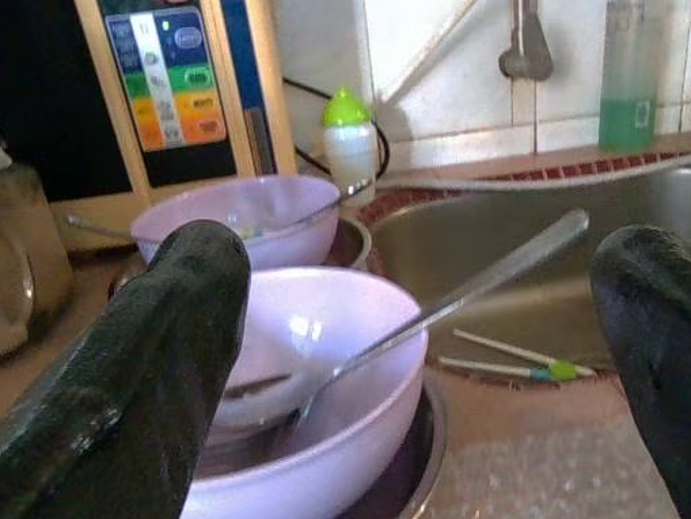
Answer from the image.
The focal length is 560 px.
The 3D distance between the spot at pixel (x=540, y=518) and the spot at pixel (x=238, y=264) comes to 0.174m.
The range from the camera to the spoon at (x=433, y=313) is 0.220m.
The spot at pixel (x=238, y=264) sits 0.098m from the camera.
